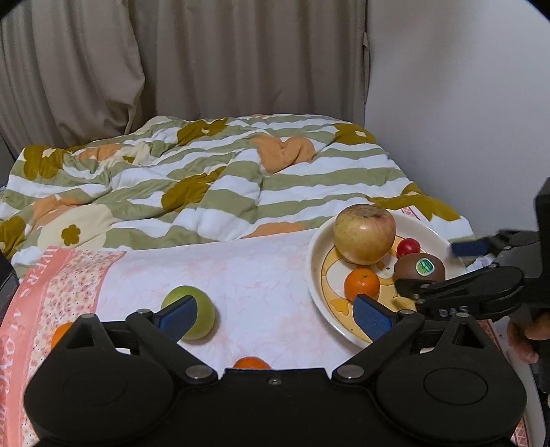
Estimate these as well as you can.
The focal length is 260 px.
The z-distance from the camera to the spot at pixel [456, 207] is 73 cm.
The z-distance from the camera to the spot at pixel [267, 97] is 121 cm.
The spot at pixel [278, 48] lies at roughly 101 cm from the camera.
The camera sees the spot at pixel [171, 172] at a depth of 80 cm.
